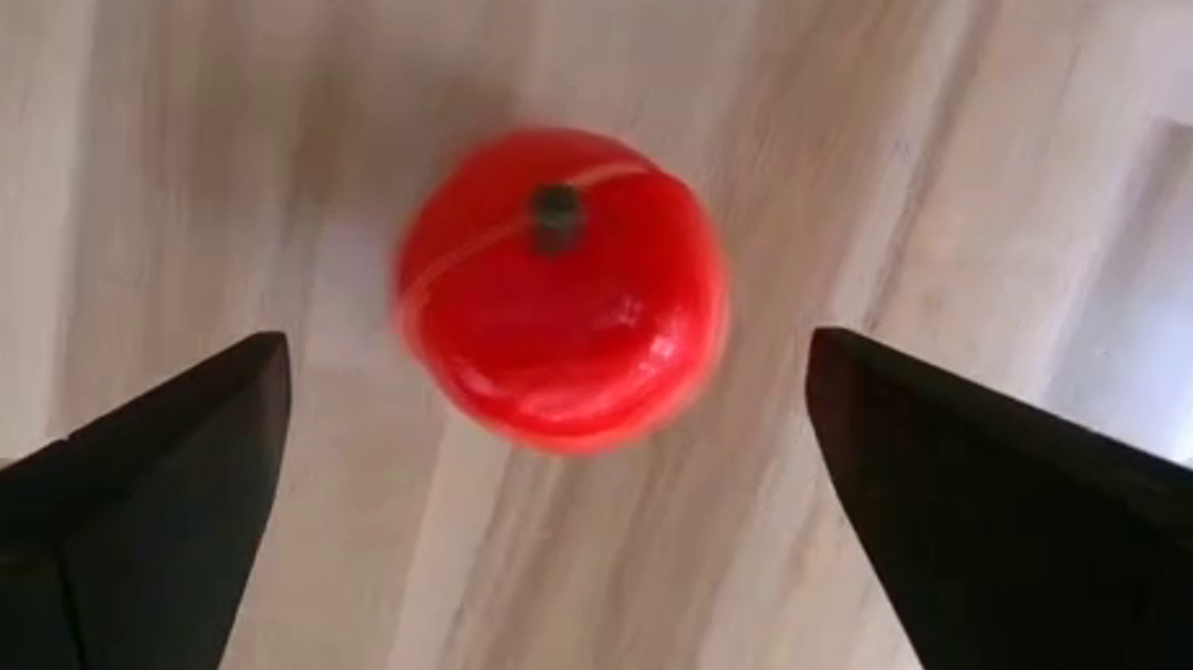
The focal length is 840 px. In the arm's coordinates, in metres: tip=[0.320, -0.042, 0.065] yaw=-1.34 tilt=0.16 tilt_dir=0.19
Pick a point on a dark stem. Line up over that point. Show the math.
Dark stem: at (555, 216)
Going straight down, the gripper lands at: (544, 314)
Gap right in the picture ≈ 0.001 m
Gap up in the picture ≈ 0.015 m
Picture right, in the arm's axes = (cos(yaw), sin(yaw)) = (cos(-1.34), sin(-1.34)) = (0.229, -0.973)
Picture up, in the arm's axes = (-sin(yaw), cos(yaw)) = (0.973, 0.229)
Move = gap right · picture right + gap up · picture up = 0.001 · (0.229, -0.973) + 0.015 · (0.973, 0.229) = (0.015, 0.002) m
New position = tip + move = (0.320, -0.042) + (0.015, 0.002) = (0.335, -0.040) m
Length of the move = √(0.015² + 0.002²) = 0.015 m
Lined up before the move (within 0.02 m)? 0.015 < 0.02, so yes
